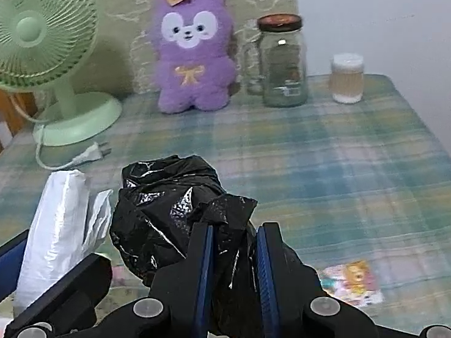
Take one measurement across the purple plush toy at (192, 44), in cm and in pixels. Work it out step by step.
Physical size ≈ 12.2 cm
Opposite edges: (155, 48), (229, 42)
Size in pixels = sqrt((229 - 155)^2 + (48 - 42)^2) = 74 px
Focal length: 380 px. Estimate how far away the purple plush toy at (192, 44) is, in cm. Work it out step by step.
Depth = focal length * physical size / size in pixels = 380 * 12.2 / 74 = 62.6 cm
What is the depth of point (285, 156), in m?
0.492
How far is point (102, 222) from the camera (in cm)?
14.2
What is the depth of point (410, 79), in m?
0.702
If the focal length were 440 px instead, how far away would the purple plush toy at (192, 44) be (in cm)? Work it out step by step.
Depth = focal length * physical size / size in pixels = 440 * 12.2 / 74 = 72.5 cm
